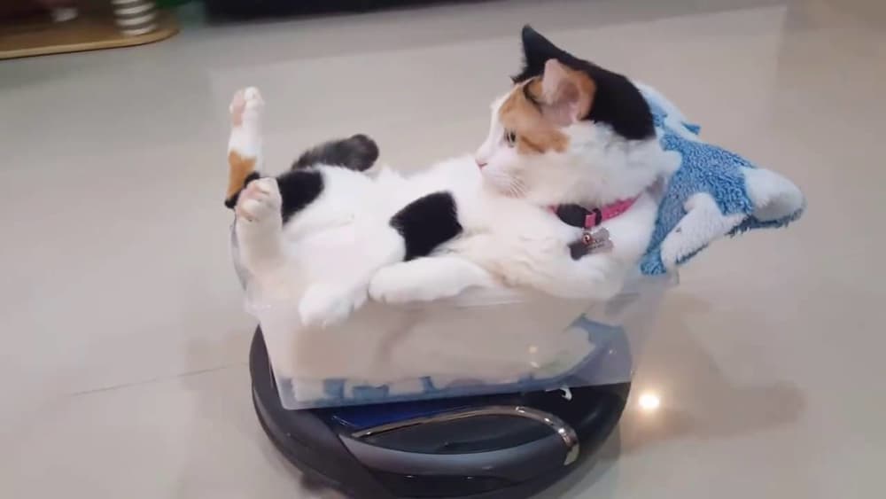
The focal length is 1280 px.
What's the z-distance of the cat near x=462, y=200 from the camera?
111.6cm

